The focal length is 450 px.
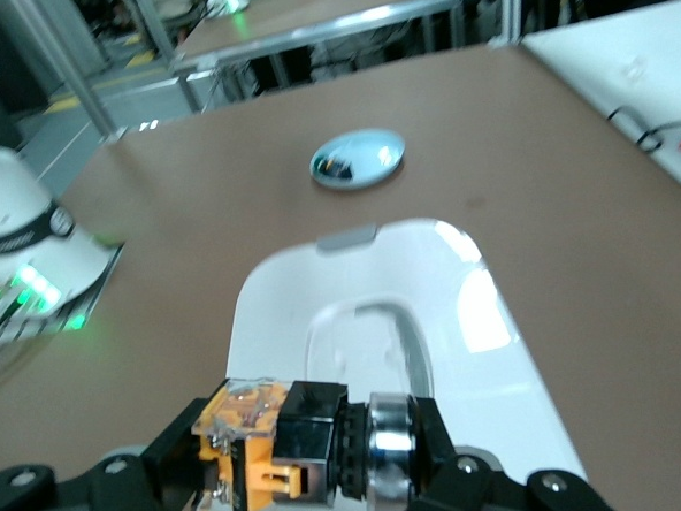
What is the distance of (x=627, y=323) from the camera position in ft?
1.61

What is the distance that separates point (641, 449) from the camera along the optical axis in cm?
39.6

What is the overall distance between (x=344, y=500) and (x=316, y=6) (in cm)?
208.1

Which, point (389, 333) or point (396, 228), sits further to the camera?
point (396, 228)

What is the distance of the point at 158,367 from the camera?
60.3 centimetres

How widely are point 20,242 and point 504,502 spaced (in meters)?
0.78

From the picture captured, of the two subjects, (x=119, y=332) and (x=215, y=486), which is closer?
(x=215, y=486)

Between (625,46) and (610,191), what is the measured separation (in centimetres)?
56.4

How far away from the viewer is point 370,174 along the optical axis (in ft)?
2.69

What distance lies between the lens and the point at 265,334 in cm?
40.6

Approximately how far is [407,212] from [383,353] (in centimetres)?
40.2

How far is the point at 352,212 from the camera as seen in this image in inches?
30.04

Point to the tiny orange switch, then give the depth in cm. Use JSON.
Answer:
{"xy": [276, 444], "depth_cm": 12.2}

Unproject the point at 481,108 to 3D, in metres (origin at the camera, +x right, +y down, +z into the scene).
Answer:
(0.299, -0.311, 0.937)

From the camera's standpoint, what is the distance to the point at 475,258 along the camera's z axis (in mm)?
417

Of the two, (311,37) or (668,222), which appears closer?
(668,222)

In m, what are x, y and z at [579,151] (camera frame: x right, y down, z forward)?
(0.408, -0.178, 0.751)

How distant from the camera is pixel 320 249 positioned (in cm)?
47.9
